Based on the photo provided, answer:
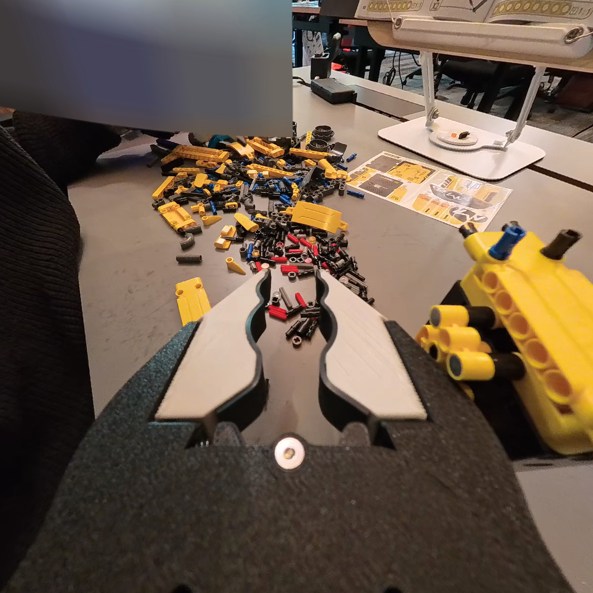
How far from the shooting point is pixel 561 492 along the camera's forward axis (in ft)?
0.44

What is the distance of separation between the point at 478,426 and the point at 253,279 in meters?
0.10

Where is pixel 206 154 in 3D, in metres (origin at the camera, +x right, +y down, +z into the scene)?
(-0.138, -0.217, 0.381)

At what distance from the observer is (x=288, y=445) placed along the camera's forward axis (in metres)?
0.06

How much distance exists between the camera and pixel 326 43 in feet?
8.97

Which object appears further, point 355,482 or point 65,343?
point 65,343

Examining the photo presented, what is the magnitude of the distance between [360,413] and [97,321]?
0.768ft

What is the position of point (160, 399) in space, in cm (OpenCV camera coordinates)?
(-3.7, 2.8, 6.7)

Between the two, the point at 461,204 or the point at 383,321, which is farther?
the point at 461,204

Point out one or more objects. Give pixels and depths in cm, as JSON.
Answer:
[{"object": "part-built yellow assembly", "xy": [526, 340], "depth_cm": 6.6}]

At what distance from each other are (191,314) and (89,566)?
6.89 inches

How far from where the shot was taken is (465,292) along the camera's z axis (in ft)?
0.29

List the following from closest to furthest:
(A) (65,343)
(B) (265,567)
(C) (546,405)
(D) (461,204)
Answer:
(B) (265,567)
(C) (546,405)
(A) (65,343)
(D) (461,204)

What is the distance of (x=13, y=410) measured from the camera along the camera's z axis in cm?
14.2

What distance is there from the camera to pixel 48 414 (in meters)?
0.16

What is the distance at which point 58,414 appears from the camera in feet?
0.53

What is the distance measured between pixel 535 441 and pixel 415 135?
0.52m

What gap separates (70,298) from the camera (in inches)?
8.53
